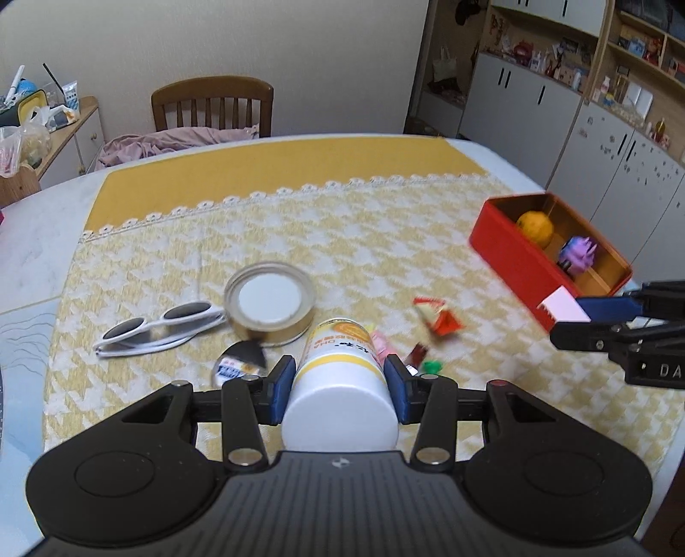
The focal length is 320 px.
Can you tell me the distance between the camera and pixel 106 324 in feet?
0.80

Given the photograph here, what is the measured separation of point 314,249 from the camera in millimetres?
342

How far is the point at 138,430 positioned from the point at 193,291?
243 mm

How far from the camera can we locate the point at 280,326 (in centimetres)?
24.6

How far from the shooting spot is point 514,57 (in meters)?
1.86

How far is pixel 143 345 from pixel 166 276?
0.277 feet

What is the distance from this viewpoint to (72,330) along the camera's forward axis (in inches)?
9.09

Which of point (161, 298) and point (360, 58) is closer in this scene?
point (161, 298)

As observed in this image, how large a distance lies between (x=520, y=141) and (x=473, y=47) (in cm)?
111.6

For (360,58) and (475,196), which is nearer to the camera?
(475,196)

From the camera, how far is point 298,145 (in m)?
0.52

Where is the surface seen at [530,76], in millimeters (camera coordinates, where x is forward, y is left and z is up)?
(1632, -1363, 1498)

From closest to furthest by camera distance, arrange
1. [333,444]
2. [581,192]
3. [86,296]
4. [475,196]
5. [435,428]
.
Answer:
[435,428]
[333,444]
[86,296]
[475,196]
[581,192]

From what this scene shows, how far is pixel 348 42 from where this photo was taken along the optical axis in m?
0.99

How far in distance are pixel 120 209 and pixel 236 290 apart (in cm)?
26.1

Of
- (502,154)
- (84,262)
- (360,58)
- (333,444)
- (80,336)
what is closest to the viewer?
(333,444)

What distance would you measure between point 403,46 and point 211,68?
2.598 feet

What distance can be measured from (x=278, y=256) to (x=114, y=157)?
0.75m

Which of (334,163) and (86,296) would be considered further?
(334,163)

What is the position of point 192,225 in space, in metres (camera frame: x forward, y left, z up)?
(0.349, 0.176, 0.072)

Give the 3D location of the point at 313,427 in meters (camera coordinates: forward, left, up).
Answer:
(0.097, 0.009, -0.046)

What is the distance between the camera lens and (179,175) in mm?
424

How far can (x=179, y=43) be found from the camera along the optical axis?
2.451 ft
